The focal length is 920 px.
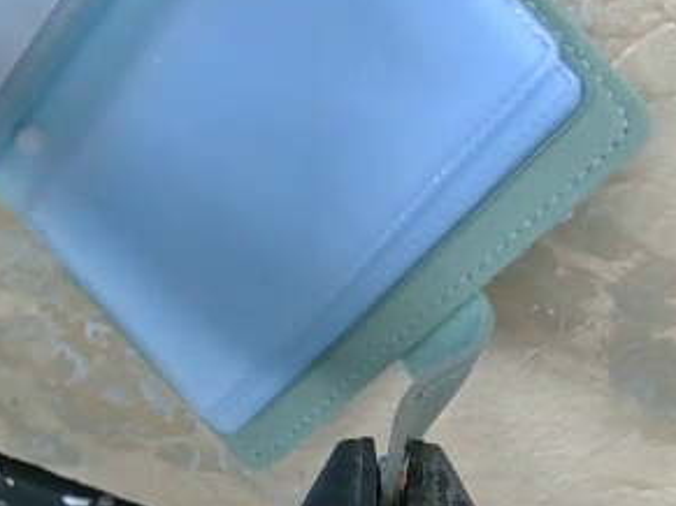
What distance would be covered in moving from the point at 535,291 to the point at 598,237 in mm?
16

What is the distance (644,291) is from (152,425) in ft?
0.365

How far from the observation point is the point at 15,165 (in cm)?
17.5

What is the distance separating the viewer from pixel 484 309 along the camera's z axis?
166 mm

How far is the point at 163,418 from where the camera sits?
0.676 feet

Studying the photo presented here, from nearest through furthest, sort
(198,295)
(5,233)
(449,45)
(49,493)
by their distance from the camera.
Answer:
1. (449,45)
2. (198,295)
3. (5,233)
4. (49,493)

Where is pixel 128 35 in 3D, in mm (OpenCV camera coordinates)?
(-35, -36, 161)

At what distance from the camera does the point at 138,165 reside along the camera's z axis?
167 millimetres

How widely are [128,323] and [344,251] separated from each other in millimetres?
47

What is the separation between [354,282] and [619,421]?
68 millimetres

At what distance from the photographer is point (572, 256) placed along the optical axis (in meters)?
0.176

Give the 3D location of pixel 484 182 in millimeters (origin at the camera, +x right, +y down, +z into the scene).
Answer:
(24, -11, 150)

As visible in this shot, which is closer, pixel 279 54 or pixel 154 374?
pixel 279 54

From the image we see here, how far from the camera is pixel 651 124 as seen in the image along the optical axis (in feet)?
0.533

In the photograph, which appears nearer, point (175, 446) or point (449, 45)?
point (449, 45)

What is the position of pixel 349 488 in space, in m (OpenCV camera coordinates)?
(0.001, 0.030, 0.115)

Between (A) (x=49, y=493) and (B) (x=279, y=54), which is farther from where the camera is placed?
(A) (x=49, y=493)

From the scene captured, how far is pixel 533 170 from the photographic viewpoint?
15.1cm

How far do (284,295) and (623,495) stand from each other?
89 millimetres

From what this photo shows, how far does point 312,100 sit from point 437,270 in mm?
35

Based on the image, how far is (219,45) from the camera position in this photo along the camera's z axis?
156 mm

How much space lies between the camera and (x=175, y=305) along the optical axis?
6.84 inches

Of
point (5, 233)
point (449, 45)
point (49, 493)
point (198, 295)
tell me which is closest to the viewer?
point (449, 45)
